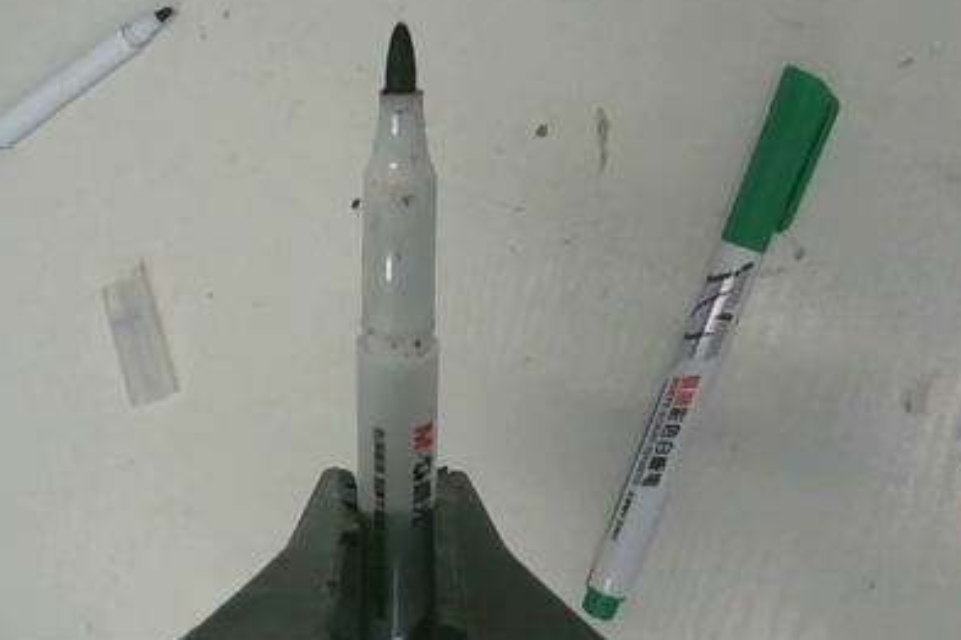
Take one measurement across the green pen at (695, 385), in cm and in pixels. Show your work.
Actual size: about 13.9 cm
Edges: (605, 619), (815, 79)
Size in the image = sqrt((815 - 605)^2 + (619 - 79)^2) = 579 px
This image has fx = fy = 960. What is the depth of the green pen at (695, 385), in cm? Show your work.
Depth = focal length * actual size / size in the image = 960 * 13.9 / 579 = 23.0 cm
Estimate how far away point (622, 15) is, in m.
0.240
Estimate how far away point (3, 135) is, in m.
0.325
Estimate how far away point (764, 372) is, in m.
0.230
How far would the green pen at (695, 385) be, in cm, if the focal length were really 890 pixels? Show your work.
Depth = focal length * actual size / size in the image = 890 * 13.9 / 579 = 21.4 cm
